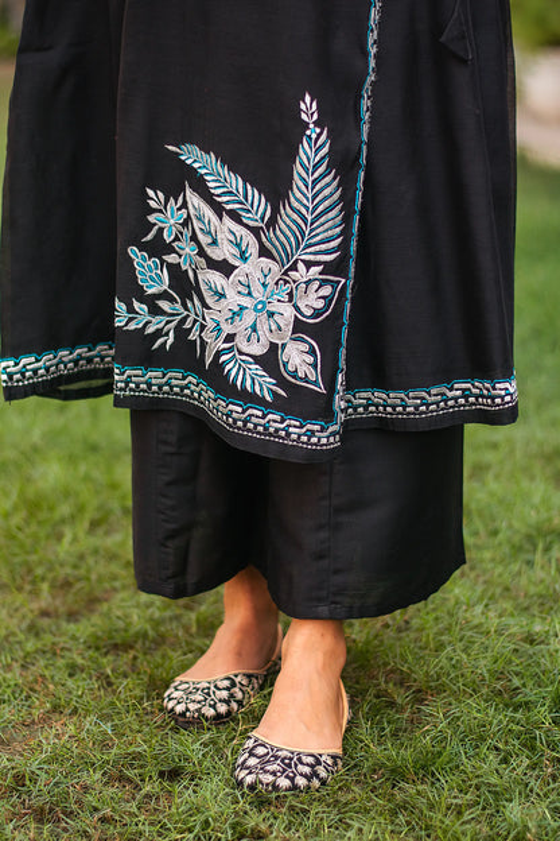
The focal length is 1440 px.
### The embroidered flat shoe at pixel x=217, y=694 — depth in m?
Roughly 1.37 m.

